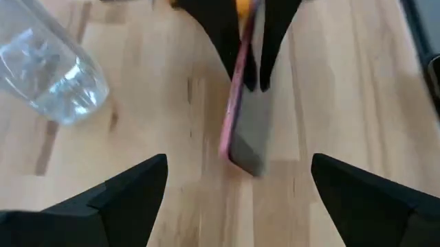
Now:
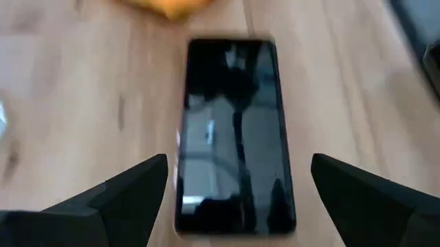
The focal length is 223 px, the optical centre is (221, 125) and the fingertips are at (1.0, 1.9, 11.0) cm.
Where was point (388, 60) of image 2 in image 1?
[400, 68]
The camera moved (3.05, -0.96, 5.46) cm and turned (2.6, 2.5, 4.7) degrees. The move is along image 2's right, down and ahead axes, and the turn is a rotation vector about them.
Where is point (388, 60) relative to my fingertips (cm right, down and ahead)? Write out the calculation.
Same point in image 1: (400, 68)
Lens distortion: small, but the point shifts too little to triangulate reliably
Depth by eye ~ 18.4 cm
Right of the camera ~ 13.9 cm
Down from the camera ~ -5.5 cm
From the fingertips = (right, down, depth) - fingertips = (13.9, -5.5, 18.4) - (1.0, 1.9, 11.0) = (12.9, -7.4, 7.4) cm
Between the fingers? no
